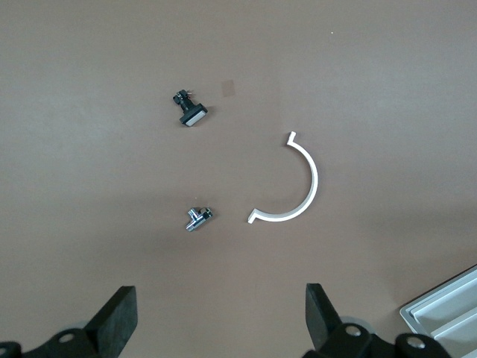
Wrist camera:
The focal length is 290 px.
Q: I need the approach-axis distance from the fingertips to the white curved plastic strip.
Options: 22.1 centimetres | 72.1 centimetres | 39.9 centimetres | 12.2 centimetres
A: 39.9 centimetres
Q: Is the white curved plastic strip on the left or right of the gripper as seen in the photo?
Options: left | right
A: right
